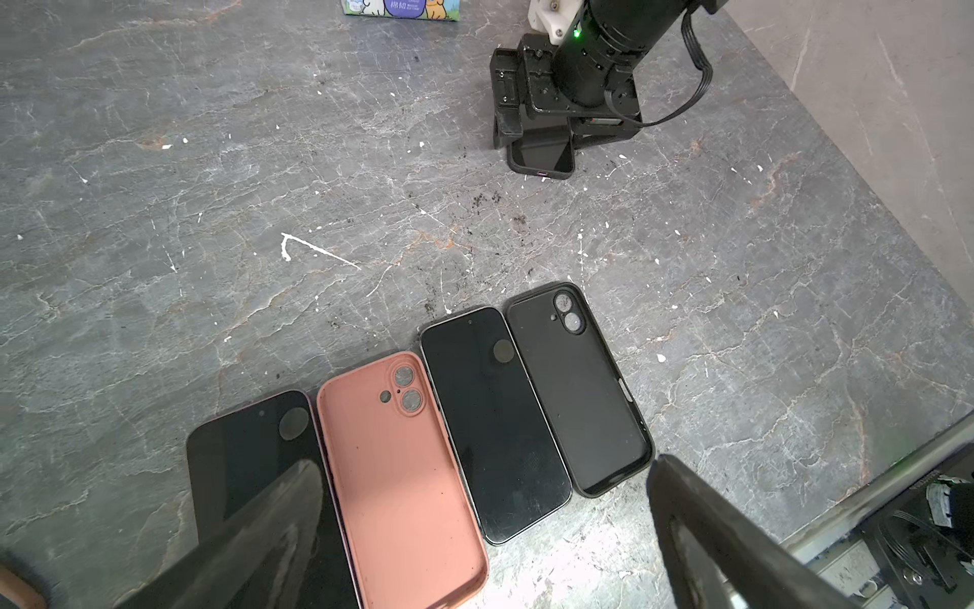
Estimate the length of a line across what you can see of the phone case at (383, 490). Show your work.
Physical span ≈ 7.8 cm
Endpoints: (339, 501), (458, 472)
Span in pixels = √((458 − 339)² + (501 − 472)²) = 122 px
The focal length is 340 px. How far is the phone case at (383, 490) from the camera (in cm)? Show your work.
Depth = focal length × physical span ÷ span in pixels = 340 × 7.8 ÷ 122 = 21.7 cm
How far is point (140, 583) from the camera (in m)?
0.188
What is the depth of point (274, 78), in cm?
34.3
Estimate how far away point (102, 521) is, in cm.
19.4
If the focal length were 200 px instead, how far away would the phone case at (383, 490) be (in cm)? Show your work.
Depth = focal length × physical span ÷ span in pixels = 200 × 7.8 ÷ 122 = 12.8 cm
